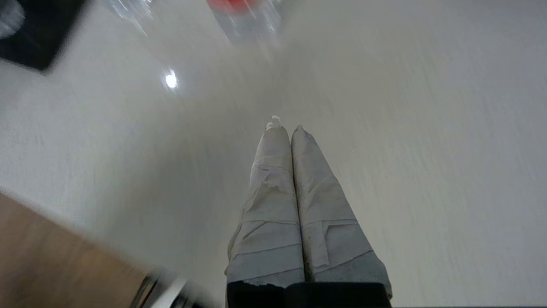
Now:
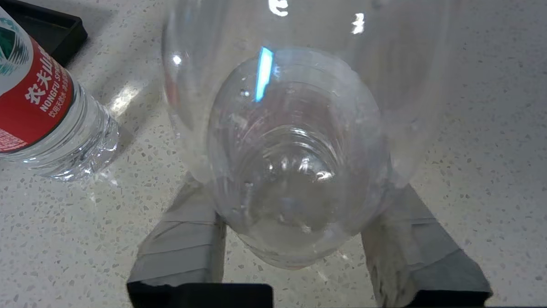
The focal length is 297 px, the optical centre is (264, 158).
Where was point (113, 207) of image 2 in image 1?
[148, 22]
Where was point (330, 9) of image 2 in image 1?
out of view
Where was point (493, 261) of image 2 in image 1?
[352, 15]
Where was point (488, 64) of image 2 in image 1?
out of view
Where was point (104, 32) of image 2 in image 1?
out of view
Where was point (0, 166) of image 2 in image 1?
[89, 13]
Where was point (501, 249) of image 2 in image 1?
[359, 8]
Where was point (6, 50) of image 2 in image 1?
out of view
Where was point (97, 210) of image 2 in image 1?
[140, 25]
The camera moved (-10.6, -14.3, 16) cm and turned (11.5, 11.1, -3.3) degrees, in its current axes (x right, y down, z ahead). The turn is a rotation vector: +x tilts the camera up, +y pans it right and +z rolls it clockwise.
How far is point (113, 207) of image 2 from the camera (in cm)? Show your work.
Match in image 1: (148, 22)
Lens distortion: small
Corrected for the turn = (148, 22) rotated by (-11.5, -11.1, 3.3) degrees = (94, 72)
Shift in y = 72 - 207 = -135 px
Pixels from centre = 72 - 158 = -86 px
Depth = (focal length * move down - pixels from centre * move ahead) / shift = (297 * (-14.3) - (-86) * 16) / (-135) = (-4247.1 - (-1376)) / (-135) = -2871.1 / (-135) = 21.3 cm
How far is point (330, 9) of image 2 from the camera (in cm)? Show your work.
Match in image 1: out of view, so can't triangulate
Estimated depth: about 28.1 cm
